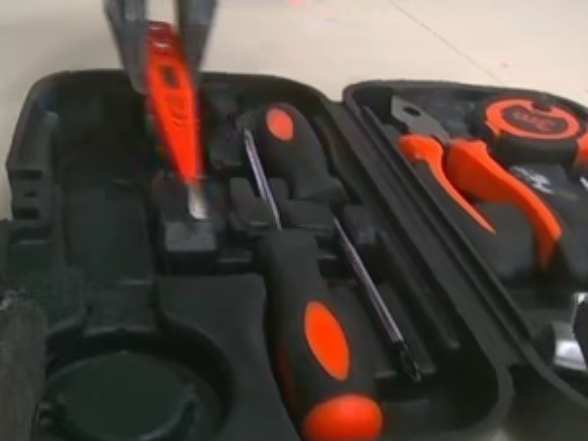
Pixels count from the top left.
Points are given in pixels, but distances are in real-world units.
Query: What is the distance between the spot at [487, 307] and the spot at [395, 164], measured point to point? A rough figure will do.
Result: 10 cm
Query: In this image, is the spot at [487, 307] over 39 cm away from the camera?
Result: no
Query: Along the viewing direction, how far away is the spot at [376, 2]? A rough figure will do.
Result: 67 cm
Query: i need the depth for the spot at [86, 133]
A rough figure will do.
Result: 35 cm
